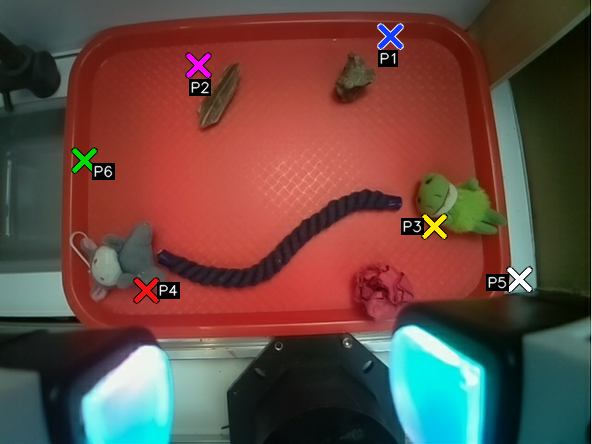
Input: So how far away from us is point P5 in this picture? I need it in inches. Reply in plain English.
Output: 10.8 in.
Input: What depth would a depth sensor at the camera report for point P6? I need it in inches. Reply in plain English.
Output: Roughly 10.4 in.
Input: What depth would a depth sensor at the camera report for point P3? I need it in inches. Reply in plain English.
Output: I'd say 10.8 in.
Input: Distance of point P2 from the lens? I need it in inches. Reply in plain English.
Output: It's roughly 11.0 in from the lens.
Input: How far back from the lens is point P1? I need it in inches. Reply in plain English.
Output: Close to 11.3 in.
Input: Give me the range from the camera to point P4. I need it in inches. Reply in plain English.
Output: I'd estimate 10.2 in.
